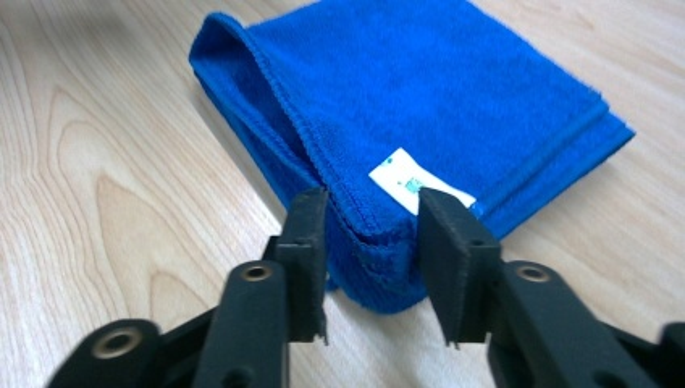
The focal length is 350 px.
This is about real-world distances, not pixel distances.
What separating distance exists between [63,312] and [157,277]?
3.2 centimetres

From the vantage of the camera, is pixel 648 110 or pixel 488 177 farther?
pixel 648 110

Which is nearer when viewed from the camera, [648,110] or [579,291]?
[579,291]

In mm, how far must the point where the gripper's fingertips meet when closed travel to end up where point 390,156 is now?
40

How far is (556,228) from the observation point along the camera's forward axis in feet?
0.465

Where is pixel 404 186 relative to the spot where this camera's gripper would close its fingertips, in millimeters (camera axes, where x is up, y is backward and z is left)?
(11, -22, -15)

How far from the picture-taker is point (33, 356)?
11.5cm

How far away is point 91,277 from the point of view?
12.9cm

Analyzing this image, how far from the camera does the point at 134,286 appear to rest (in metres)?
0.127

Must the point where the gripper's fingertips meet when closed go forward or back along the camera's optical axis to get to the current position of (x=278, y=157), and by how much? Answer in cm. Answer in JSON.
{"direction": "forward", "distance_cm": 2.2}

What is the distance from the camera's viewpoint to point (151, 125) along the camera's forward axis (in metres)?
0.171

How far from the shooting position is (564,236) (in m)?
0.140

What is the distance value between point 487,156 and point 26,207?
0.191m

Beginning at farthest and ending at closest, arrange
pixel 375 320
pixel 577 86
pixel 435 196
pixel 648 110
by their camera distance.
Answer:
pixel 648 110
pixel 577 86
pixel 375 320
pixel 435 196

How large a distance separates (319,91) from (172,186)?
3.06 inches

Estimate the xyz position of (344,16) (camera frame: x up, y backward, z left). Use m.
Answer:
(0.092, -0.181, -0.002)

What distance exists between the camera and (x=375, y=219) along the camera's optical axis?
3.92 inches

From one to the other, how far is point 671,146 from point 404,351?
0.164 meters

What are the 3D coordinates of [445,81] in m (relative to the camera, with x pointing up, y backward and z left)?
(0.053, -0.163, -0.049)

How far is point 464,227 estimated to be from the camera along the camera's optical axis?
7.8 centimetres

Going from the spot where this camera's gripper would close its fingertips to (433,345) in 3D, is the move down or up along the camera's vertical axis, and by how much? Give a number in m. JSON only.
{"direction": "down", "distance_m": 0.042}

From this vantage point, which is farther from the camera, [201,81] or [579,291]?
[201,81]

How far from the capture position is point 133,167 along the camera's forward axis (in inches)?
6.18

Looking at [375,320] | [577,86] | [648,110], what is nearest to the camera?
[375,320]

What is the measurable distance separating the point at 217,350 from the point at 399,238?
6.0cm

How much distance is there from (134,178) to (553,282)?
0.160m

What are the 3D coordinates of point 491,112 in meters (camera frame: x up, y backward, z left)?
(0.035, -0.150, -0.065)
